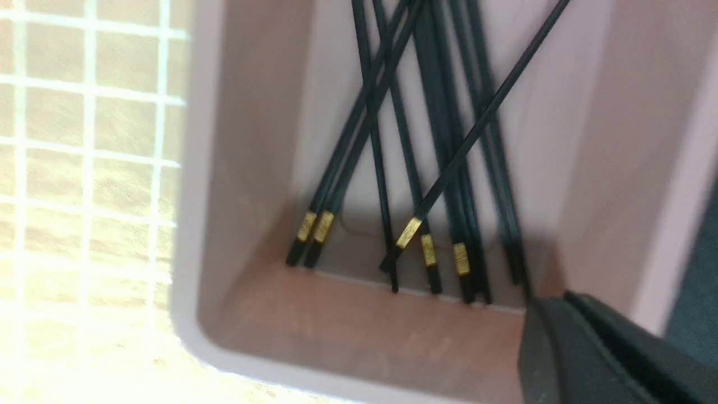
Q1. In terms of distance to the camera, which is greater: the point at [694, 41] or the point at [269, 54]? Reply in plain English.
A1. the point at [269, 54]

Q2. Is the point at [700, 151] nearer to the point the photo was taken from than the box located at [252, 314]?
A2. yes

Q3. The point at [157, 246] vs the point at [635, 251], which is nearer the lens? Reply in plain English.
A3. Going with the point at [635, 251].

